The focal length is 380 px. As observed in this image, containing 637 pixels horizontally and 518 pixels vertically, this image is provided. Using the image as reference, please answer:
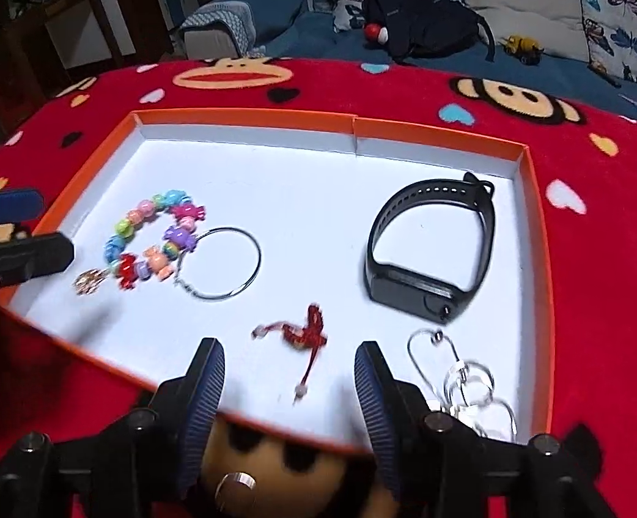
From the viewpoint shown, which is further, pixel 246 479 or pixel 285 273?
pixel 285 273

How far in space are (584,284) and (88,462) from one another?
0.237m

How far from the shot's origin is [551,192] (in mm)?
220

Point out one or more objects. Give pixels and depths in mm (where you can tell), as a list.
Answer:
- orange-rimmed white tray [536, 219]: 179 mm
- silver ring [238, 488]
- red string charm [304, 335]
- black wristband [429, 249]: 201 mm
- colourful bead bracelet [154, 240]
- thin silver bangle [224, 271]

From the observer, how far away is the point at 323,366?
6.63 inches

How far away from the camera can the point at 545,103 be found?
29.0 cm

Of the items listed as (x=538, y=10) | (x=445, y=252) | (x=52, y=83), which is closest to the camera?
(x=445, y=252)

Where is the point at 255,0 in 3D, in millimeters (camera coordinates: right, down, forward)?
(-210, -936, 1113)

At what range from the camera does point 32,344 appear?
18.2 centimetres

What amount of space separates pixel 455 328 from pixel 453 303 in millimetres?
20

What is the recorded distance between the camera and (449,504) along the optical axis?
55 millimetres

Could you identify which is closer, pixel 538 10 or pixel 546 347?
pixel 546 347

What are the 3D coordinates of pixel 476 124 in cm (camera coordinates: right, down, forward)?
(12.9, -10.6, 26.9)

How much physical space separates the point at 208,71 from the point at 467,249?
1.129 ft

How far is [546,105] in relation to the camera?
28.7cm

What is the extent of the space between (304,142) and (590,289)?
209 mm

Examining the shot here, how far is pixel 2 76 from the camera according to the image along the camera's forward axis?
1719 mm

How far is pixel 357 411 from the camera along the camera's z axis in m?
0.155
